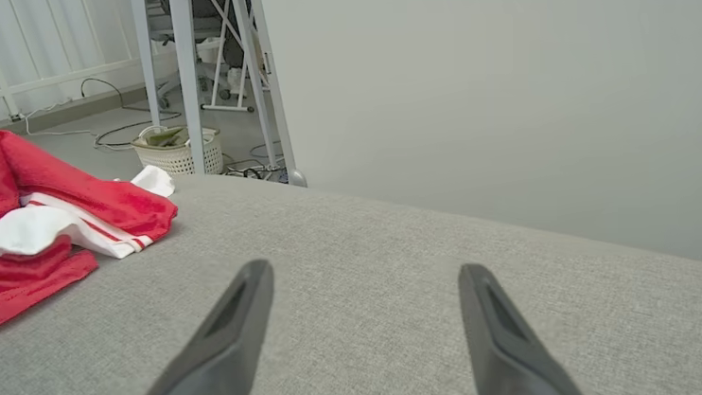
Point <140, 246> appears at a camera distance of 398 millimeters.
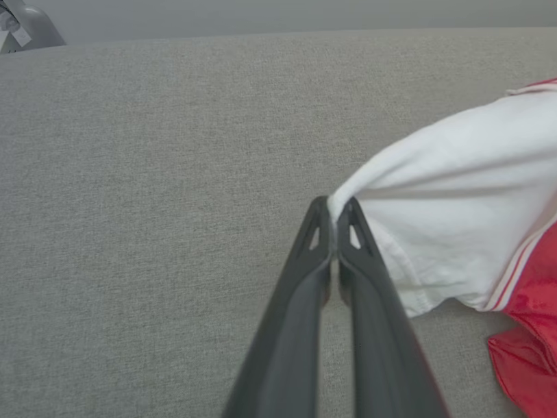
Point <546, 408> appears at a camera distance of 175 millimeters.
